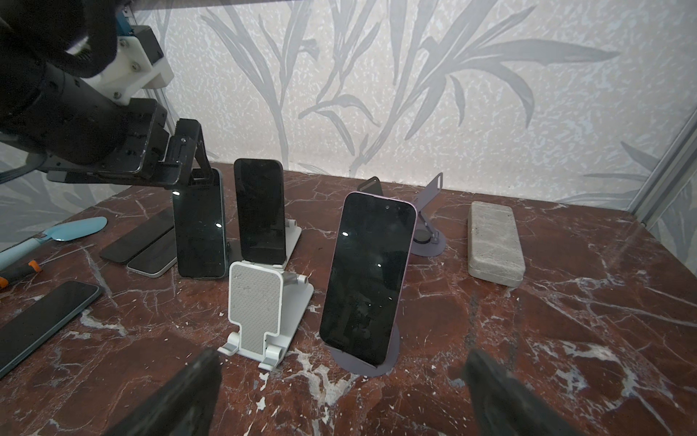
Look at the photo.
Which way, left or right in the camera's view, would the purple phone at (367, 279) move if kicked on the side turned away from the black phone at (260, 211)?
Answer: Left.
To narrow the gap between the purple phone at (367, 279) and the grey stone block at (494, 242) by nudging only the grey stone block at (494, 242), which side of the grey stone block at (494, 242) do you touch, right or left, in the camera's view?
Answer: Right.
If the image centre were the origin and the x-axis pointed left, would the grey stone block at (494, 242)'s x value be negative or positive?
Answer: Negative.
